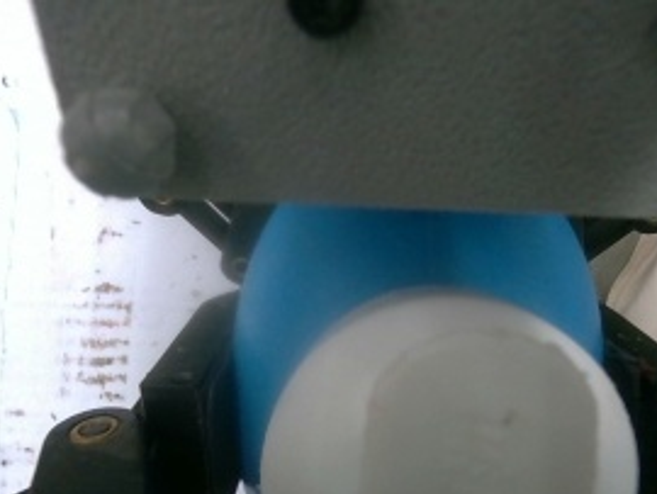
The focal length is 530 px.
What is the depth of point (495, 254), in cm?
7.5
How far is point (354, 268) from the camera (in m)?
0.075
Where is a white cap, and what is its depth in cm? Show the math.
Location: (448, 456)
Opposite edges: (268, 436), (631, 436)
Span in the image = 631 - 268 = 363 px
Actual span ≈ 4.3 cm
Depth = focal length × actual span / span in the image = 530 × 4.3 / 363 = 6.3 cm
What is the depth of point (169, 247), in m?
0.325
